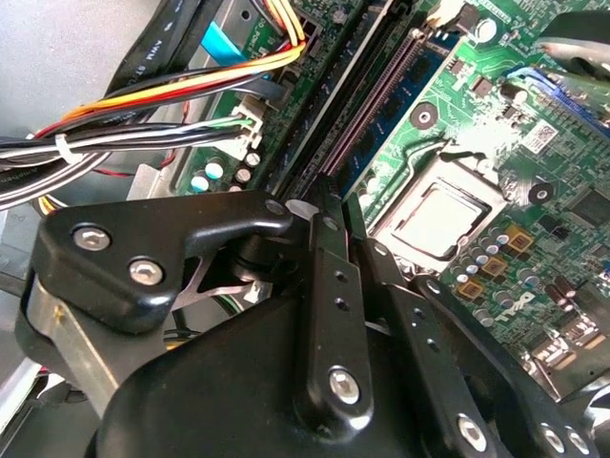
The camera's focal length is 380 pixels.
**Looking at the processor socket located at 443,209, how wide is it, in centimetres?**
5 centimetres

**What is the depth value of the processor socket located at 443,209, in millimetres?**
183 millimetres

